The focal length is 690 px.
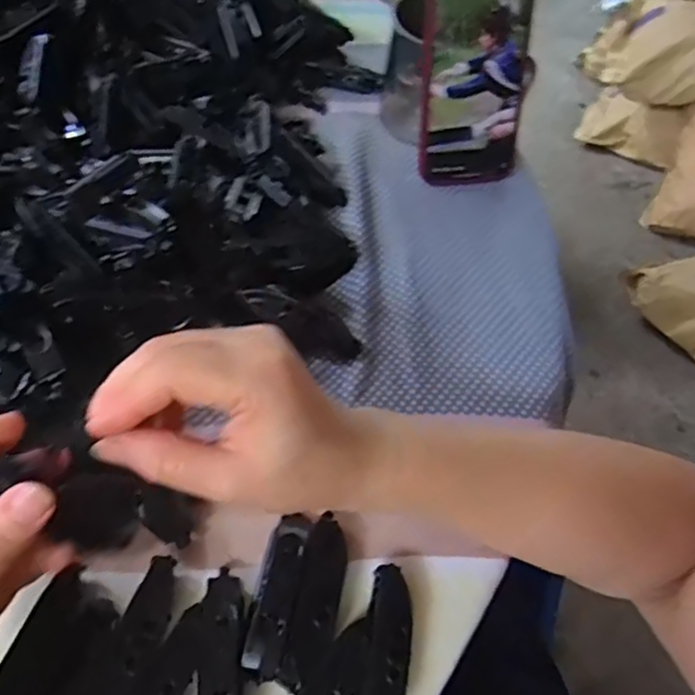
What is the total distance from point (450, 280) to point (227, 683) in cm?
28.3

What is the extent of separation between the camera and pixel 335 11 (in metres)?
0.740

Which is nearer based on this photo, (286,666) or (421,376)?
(286,666)

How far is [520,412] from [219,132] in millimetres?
291

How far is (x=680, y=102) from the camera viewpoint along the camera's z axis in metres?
1.896

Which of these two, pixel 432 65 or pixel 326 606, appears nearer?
pixel 326 606

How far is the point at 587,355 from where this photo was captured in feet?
4.967

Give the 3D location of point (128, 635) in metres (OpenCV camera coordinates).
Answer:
(-0.094, 0.123, 0.295)

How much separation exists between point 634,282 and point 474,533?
1.369 meters

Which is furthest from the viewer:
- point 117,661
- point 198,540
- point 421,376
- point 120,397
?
point 421,376

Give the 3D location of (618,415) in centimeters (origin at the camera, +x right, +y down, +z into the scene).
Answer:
(53.3, 13.4, 142.2)

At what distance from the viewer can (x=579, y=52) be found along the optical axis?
7.781 feet

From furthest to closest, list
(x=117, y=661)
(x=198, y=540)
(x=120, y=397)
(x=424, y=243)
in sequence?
1. (x=424, y=243)
2. (x=198, y=540)
3. (x=117, y=661)
4. (x=120, y=397)

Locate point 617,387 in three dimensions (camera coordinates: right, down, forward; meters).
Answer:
(0.552, 0.082, 1.476)

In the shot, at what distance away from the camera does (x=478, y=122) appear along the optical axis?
0.523 m

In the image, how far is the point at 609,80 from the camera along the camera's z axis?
183.5 cm

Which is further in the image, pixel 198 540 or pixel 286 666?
pixel 198 540

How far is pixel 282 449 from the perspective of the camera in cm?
25.9

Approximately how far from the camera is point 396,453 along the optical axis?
29.7 cm

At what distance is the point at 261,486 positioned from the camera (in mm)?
263

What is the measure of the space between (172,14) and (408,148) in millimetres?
240

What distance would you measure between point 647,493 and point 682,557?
32 mm

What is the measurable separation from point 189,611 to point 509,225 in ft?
1.127
